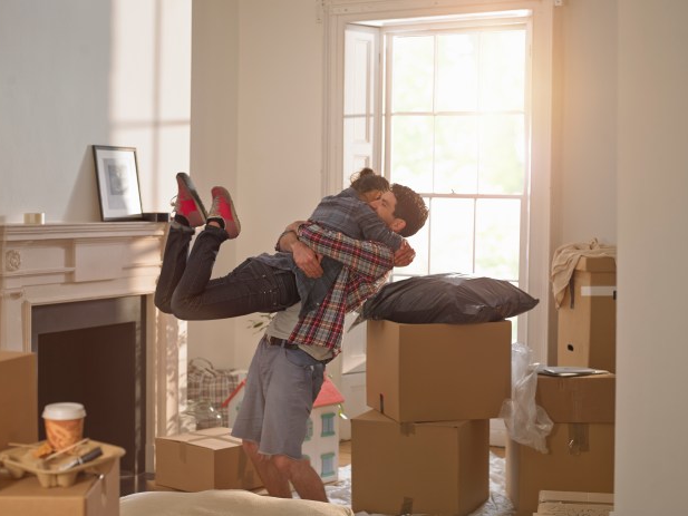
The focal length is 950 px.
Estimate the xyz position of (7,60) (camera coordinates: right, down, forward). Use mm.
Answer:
(-1278, -749, 3619)

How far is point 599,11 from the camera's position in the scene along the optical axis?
468 cm

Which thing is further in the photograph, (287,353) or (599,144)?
(599,144)

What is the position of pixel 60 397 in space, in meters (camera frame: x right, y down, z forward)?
(-1.31, 0.65, 4.43)

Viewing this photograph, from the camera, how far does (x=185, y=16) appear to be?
4.71m

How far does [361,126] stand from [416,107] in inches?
13.0

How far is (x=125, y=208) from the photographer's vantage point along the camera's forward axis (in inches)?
169

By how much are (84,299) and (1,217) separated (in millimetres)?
583

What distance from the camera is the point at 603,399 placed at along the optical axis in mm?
3806

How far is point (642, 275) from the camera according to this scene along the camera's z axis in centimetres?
271

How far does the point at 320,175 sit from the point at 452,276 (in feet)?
5.24

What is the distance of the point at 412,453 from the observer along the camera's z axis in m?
3.80

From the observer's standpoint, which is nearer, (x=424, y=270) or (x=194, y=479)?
(x=194, y=479)

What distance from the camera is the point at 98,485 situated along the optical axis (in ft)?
5.68

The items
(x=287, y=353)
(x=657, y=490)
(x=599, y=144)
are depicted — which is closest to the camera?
(x=657, y=490)

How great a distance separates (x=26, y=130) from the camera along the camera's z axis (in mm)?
3741

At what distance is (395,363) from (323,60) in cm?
219

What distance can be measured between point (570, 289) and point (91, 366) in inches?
88.5

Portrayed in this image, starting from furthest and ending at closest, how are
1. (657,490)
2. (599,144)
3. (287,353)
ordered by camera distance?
(599,144), (287,353), (657,490)

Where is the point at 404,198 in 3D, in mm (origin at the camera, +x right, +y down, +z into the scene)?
(216, -212, 3428)

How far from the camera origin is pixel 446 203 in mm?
5377

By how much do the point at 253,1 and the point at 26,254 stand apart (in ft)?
7.84

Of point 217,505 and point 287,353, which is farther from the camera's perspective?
point 287,353
